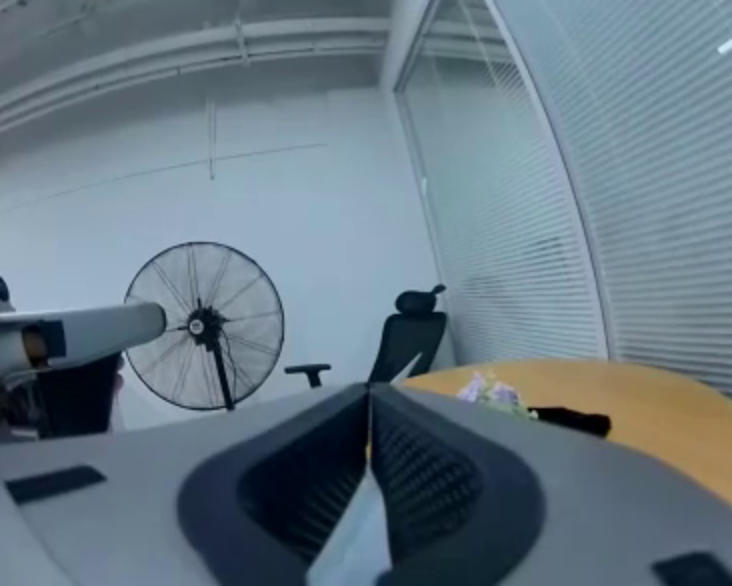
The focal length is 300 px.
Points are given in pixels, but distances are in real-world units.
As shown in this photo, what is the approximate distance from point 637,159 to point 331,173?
1768mm

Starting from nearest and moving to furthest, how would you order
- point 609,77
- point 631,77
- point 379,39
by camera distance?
1. point 631,77
2. point 609,77
3. point 379,39

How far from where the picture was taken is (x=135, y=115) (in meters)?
1.762

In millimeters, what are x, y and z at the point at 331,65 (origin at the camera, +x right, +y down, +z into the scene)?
(-306, -1834, 1998)

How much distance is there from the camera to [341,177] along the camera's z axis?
1945mm

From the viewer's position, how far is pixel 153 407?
1.750 metres

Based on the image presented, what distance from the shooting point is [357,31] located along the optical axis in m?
1.534

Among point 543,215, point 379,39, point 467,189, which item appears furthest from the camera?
point 379,39

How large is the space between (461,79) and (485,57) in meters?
0.208

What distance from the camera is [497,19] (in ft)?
2.363

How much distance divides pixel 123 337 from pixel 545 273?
109.4 centimetres

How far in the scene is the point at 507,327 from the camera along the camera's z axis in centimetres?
125.0

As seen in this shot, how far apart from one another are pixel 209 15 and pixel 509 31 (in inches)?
91.51

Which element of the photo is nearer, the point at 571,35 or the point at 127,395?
the point at 571,35

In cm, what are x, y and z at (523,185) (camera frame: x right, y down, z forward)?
(55.6, -36.6, 93.2)

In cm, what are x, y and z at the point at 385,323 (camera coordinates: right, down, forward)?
(11.4, 18.3, 182.5)

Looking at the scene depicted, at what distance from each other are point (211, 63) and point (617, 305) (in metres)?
2.483

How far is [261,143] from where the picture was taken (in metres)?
1.902

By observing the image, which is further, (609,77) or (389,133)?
(389,133)

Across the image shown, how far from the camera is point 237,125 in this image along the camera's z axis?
1.882 m

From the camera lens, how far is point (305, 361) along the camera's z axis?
188.0 cm

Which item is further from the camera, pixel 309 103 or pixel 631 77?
pixel 309 103

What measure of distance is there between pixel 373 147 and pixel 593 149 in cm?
162.3
